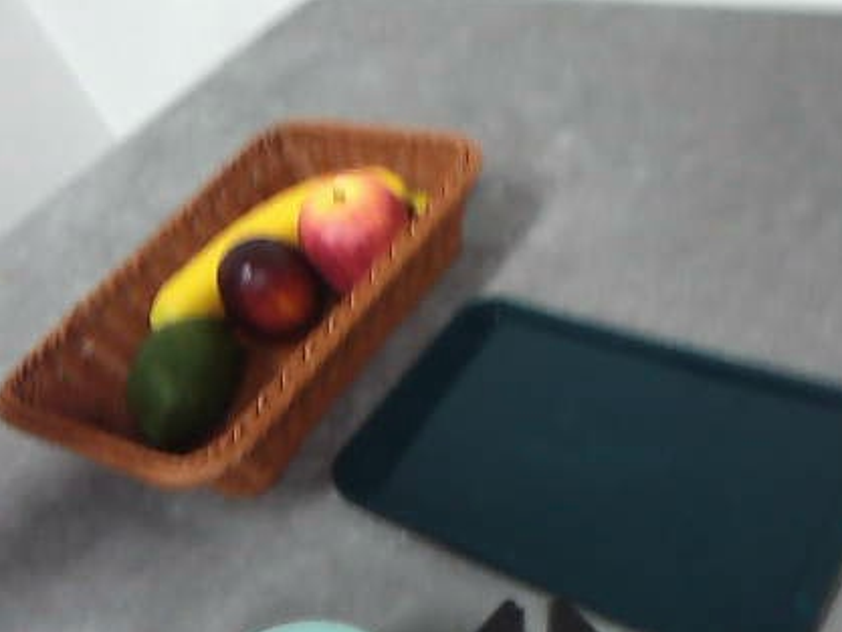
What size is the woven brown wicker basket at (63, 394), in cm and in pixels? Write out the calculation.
Actual size ≈ 29.6 cm
Edges: (105, 465), (438, 132)
Apparent size = √((438 − 105)² + (465 − 132)²) = 471 px
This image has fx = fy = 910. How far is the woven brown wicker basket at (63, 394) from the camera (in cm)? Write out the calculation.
Distance = focal length × actual size ÷ apparent size = 910 × 29.6 ÷ 471 = 57.2 cm
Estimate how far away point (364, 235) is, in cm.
54.5
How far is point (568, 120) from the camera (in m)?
0.70
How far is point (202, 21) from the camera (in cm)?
93.1
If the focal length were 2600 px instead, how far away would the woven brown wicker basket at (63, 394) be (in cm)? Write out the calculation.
Distance = focal length × actual size ÷ apparent size = 2600 × 29.6 ÷ 471 = 163.4 cm
